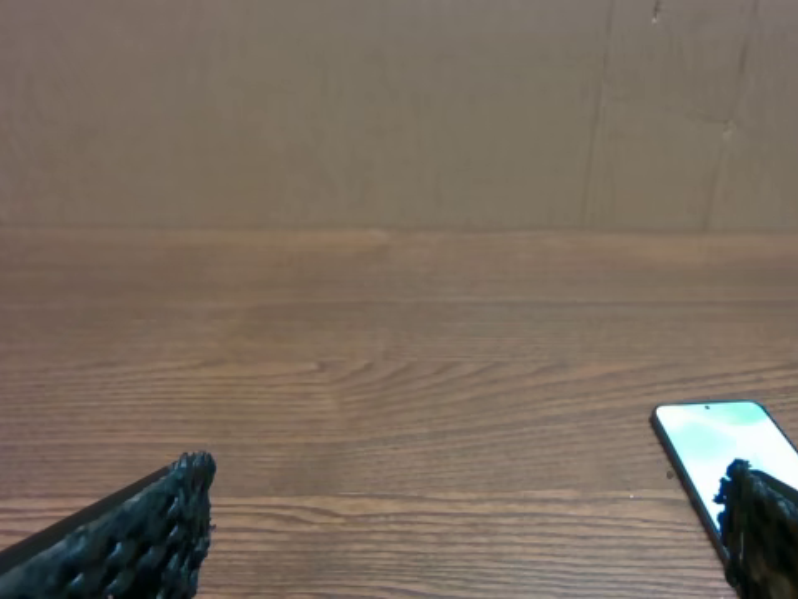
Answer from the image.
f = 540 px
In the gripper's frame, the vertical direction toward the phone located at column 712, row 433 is down.
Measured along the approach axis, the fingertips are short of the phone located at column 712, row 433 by 8 inches.
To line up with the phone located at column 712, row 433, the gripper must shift right.
